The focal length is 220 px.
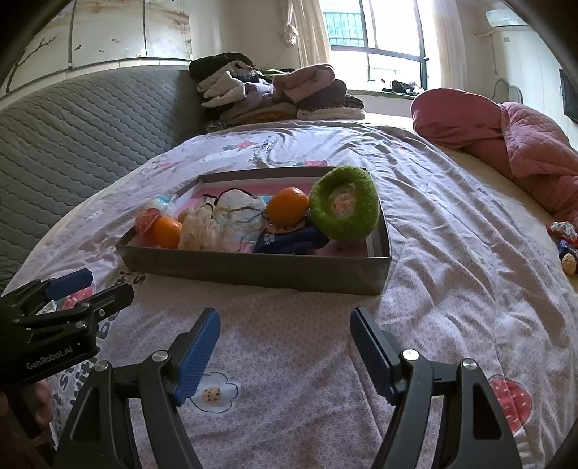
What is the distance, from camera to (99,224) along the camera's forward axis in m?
0.342

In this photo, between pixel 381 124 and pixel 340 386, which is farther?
pixel 381 124

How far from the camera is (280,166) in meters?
0.450

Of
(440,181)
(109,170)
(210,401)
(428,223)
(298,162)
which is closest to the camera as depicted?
(210,401)

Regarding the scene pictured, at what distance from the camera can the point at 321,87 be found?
3.123 ft

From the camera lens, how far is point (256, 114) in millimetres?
1134

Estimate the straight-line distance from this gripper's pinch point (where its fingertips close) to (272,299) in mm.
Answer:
44

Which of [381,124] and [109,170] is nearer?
[109,170]

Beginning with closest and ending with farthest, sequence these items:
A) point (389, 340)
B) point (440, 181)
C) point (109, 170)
point (389, 340) < point (440, 181) < point (109, 170)

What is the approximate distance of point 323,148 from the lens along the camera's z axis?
516 millimetres

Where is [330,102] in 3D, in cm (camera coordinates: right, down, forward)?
(24.0, -83.2, 101.4)

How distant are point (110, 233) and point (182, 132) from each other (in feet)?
3.364

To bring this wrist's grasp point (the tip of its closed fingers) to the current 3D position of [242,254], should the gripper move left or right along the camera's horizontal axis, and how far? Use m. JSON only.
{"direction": "left", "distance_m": 0.035}

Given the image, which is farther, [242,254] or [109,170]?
[109,170]

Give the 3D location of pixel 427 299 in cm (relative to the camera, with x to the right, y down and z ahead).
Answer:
(11.5, 3.8, 15.2)

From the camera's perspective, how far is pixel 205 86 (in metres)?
1.079

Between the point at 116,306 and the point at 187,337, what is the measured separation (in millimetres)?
90

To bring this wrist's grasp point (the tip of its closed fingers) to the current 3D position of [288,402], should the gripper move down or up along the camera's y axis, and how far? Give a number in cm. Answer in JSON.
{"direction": "down", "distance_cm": 5.3}

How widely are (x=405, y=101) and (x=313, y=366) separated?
307.6 centimetres

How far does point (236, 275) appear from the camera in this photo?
7.26 inches

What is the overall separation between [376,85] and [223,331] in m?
3.313

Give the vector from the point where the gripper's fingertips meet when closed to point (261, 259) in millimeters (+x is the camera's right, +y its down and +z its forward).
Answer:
(-20, -31, 40)

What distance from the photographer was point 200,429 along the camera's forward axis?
0.097 m

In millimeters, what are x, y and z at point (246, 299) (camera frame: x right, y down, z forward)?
(-32, 38, 173)

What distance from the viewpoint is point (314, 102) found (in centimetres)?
101.6

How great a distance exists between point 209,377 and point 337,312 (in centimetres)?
10.4

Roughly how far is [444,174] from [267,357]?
0.471 metres
